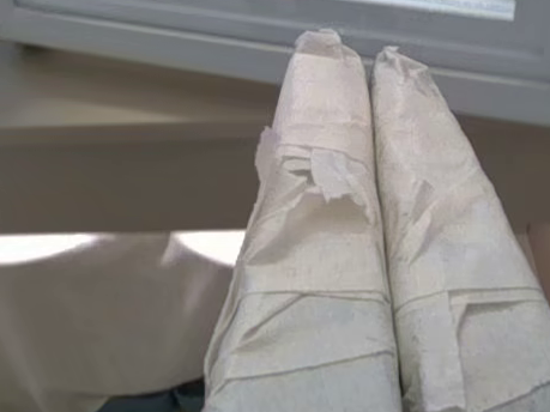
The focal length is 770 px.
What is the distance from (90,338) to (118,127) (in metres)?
0.378

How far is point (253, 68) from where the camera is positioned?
42.9 cm

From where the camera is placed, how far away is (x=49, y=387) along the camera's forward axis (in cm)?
81.9

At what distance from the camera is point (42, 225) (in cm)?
52.9

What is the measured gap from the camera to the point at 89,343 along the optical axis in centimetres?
78.3

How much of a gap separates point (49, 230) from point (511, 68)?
323 mm

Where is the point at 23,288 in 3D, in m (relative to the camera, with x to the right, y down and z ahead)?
(-0.235, 0.075, 0.746)

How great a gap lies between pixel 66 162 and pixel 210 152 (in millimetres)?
90

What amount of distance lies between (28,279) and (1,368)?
0.122 meters

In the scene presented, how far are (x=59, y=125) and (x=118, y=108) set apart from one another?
35 mm

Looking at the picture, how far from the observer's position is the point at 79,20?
455mm

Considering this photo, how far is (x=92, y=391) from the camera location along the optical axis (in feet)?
2.707

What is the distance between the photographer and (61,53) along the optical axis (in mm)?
508

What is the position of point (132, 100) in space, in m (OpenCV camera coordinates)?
(-0.086, -0.065, 0.469)

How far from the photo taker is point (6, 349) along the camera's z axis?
2.592ft

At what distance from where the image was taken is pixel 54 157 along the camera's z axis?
478 mm

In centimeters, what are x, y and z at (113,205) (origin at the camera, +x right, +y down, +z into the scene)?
(-10.4, -0.2, 50.9)
